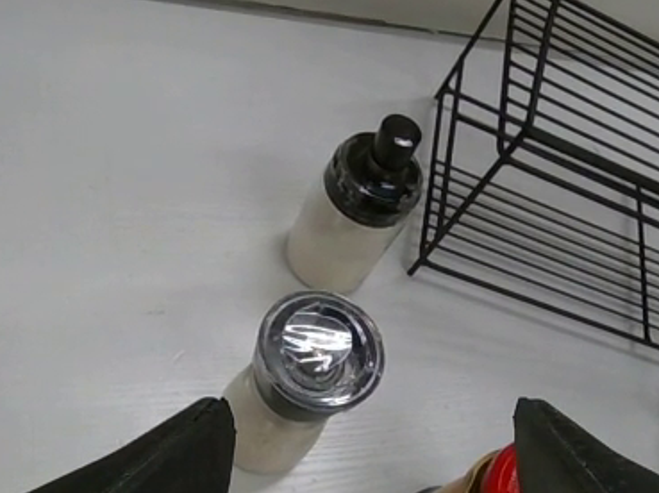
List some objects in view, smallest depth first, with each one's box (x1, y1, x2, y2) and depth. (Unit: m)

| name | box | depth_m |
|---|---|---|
| glass jar with silver lid | [223, 291, 384, 475] | 0.320 |
| glass bottle with black cap | [286, 114, 423, 293] | 0.400 |

